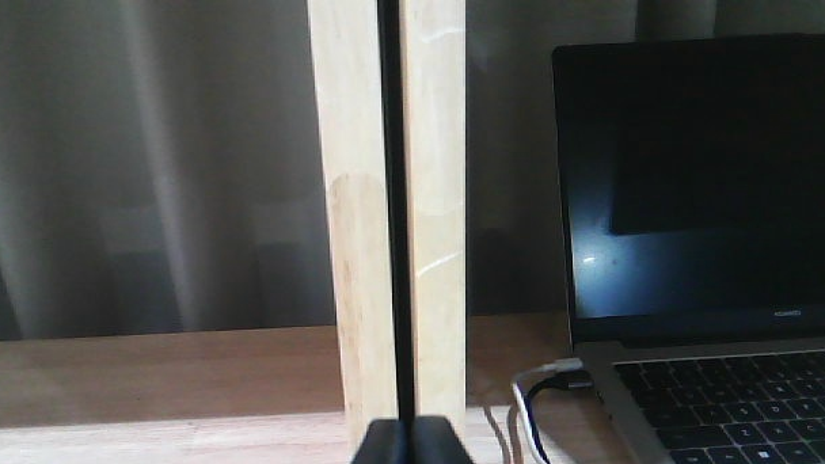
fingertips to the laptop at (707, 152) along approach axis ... 34.4 cm
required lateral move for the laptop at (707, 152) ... right
